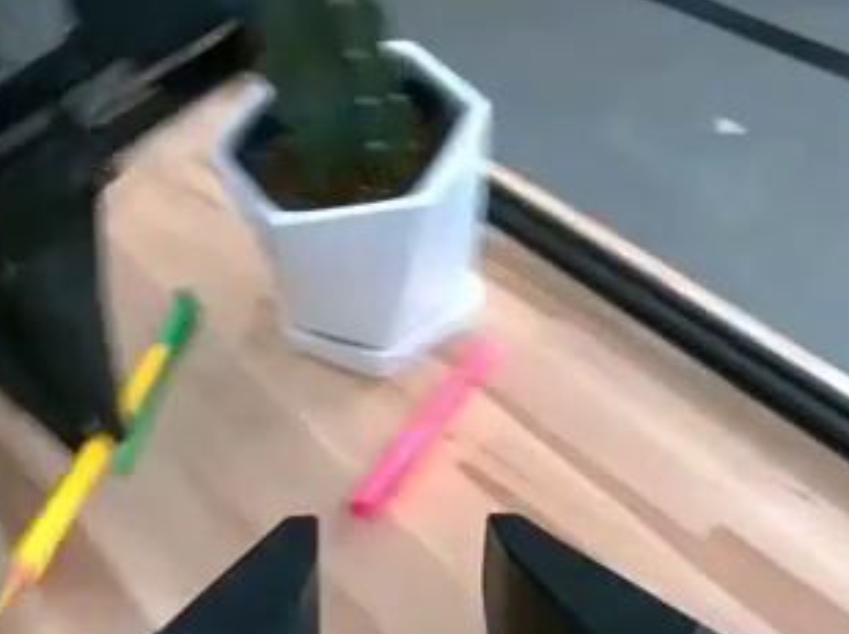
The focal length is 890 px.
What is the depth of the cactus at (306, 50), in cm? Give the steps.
Actual size ≈ 5.5 cm
Endpoints: (262, 59), (381, 35)
Size in the image = √((381 − 262)² + (59 − 35)²) = 121 px
Depth = focal length × actual size ÷ size in the image = 890 × 5.5 ÷ 121 = 40.5 cm
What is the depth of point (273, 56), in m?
0.405
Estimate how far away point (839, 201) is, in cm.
168.4
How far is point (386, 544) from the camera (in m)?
0.478
